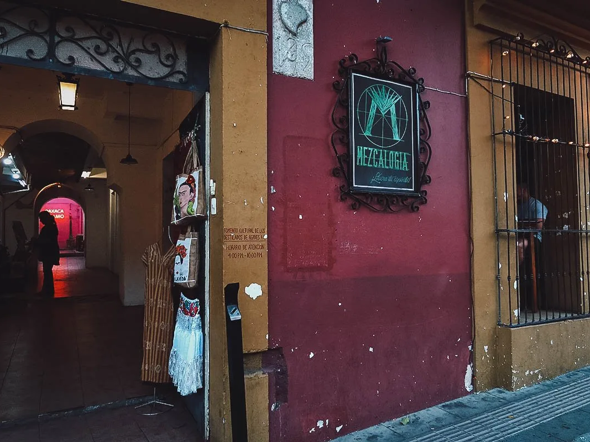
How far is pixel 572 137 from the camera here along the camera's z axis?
5424 mm

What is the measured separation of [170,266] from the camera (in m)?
4.01

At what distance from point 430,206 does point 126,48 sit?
2911mm

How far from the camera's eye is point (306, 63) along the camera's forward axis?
3.51 meters

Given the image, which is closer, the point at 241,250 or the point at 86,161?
the point at 241,250

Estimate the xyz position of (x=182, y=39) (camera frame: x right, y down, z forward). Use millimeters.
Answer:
(-852, -1380, 3323)

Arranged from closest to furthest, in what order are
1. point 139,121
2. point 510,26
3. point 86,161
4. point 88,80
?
point 510,26 → point 88,80 → point 139,121 → point 86,161

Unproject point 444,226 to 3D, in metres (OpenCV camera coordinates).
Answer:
(1.47, 0.05, 4.22)

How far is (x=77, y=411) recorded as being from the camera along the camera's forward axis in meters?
3.83

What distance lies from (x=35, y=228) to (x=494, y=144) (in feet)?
76.2

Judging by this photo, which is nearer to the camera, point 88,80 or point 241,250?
point 241,250

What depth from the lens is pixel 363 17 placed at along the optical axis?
3838mm

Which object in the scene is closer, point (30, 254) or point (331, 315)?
point (331, 315)

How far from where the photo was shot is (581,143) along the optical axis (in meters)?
5.41

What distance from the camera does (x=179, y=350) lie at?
3485 mm

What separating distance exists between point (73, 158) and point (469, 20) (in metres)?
12.6

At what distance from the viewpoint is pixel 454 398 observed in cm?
415

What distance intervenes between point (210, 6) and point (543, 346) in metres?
4.56

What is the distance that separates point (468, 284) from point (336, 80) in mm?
2407

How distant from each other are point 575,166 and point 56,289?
39.2 feet

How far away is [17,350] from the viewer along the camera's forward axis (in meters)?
5.59

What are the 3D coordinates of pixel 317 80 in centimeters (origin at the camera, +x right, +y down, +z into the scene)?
(19, -115, 357)

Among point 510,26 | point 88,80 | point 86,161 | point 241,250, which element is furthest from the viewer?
point 86,161
